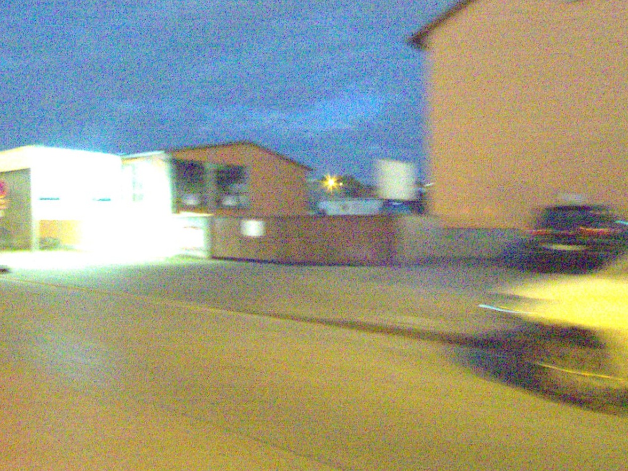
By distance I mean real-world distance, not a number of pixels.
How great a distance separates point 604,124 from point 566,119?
966 mm

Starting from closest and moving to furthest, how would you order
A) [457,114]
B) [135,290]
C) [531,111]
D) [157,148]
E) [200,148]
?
[135,290], [531,111], [457,114], [157,148], [200,148]

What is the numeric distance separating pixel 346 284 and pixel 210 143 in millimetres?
13988

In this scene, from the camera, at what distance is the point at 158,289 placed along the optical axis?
11836mm

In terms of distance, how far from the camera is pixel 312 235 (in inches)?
690

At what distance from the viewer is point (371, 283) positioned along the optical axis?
1157 cm

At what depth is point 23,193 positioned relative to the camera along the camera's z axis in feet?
93.5

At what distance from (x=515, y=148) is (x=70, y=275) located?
14255mm

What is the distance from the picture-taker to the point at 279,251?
717 inches

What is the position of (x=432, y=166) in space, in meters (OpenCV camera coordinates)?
(4.09, -2.36, 19.46)

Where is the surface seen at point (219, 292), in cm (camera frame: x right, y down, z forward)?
(-201, 117, 1116)

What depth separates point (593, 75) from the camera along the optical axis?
659 inches

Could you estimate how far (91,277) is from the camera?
1416cm

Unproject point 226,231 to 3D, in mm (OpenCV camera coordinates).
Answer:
(-3299, -137, 19767)

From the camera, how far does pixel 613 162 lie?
54.3ft

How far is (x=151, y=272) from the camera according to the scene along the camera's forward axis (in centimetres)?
1469

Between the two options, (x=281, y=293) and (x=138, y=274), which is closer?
(x=281, y=293)

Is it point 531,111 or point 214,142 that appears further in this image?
point 214,142

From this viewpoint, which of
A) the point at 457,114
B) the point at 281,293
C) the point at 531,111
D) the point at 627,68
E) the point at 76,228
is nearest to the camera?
the point at 281,293

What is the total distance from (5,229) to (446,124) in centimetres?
2551

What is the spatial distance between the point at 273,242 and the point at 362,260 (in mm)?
3414

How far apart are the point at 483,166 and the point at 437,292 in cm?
941

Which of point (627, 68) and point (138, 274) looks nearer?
point (138, 274)
